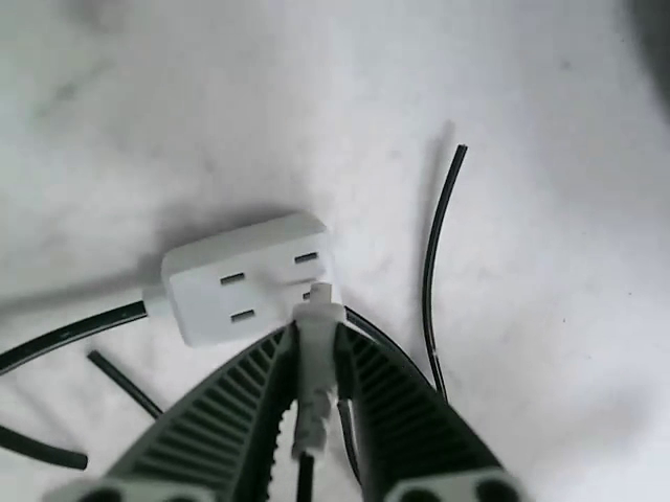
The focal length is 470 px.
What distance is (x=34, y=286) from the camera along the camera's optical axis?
0.141 m

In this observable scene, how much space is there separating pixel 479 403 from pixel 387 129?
0.127 m

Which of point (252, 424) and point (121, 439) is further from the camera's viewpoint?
point (121, 439)

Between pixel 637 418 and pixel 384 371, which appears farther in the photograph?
pixel 637 418

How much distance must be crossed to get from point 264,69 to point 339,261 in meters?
0.066

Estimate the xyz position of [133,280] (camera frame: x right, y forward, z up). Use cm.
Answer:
(-6.1, 14.9, -1.1)

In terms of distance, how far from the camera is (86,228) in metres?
0.140

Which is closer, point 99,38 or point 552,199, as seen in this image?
point 99,38

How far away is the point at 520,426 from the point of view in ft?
0.712

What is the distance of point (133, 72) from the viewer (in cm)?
12.7

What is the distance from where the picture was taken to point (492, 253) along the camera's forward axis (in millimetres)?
179

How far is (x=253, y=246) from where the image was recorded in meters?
0.144

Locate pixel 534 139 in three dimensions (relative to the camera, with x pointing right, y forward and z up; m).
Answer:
(0.072, 0.165, 0.037)

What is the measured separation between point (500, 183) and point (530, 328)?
6.8cm

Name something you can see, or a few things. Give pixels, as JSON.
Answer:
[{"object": "two-prong plug", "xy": [319, 305]}, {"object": "white outlet block", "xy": [236, 276]}]

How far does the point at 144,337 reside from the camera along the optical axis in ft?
0.512

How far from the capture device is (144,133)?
13.3 centimetres

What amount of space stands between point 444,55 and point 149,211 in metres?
0.102
